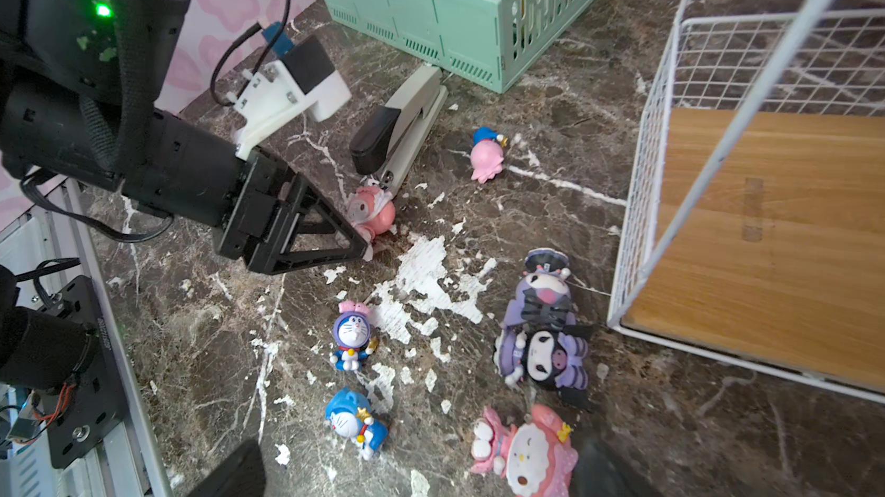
[request] Which one is less far from the gripper tips: the blue toys @ (352, 333) or the dress toy?
Options: the dress toy | the blue toys
[reply] the dress toy
[request] Tool tip moves 30 centimeters along its heading. Still short of the purple toys @ (540, 325) afterwards?
Options: No | Yes
[reply] No
[request] Side of the purple toys @ (540, 325) with respect to the end effector: left or right?
Options: left | right
[reply] right
